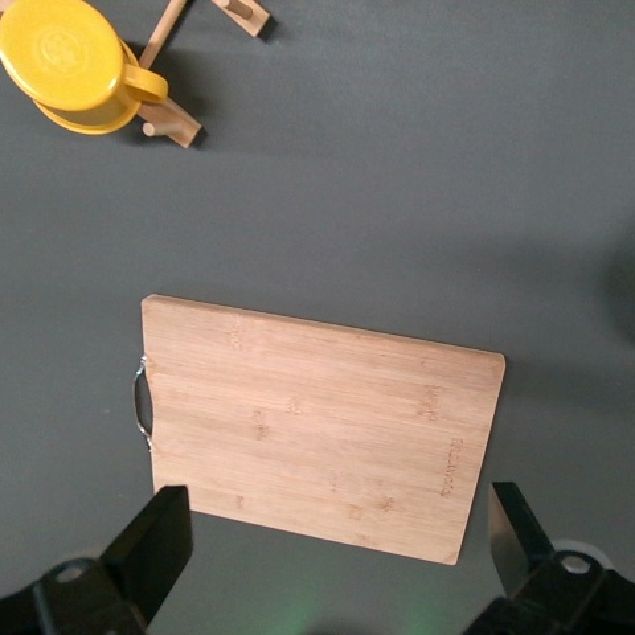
1. What lateral and vertical jog brings the TCP onto the line toward the yellow cup? (Unit: cm) Use a full sentence.
The gripper is lined up with the yellow cup once it moves 17.8cm left and 21.2cm up.
2. How much lateral travel brings the tool tip in line with the cutting board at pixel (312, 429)? (Unit: cm) Use a full sentence.
The side-to-side move that centers the gripper on the cutting board is 4.9cm left.
3. Distance the end effector must still advance to draw even with the cutting board? (Unit: cm) Use a full sentence.
The forward offset of the cutting board from the gripper's fingertips along the gripper's pointing direction is 31.7cm.
4. Along the line the hand is pointing, how far ahead of the fingertips does the yellow cup lie? (Unit: cm) Use a full sentence.
Counting only the direction the gripper points, the yellow cup is ahead of the jaw tips by 16.2cm.
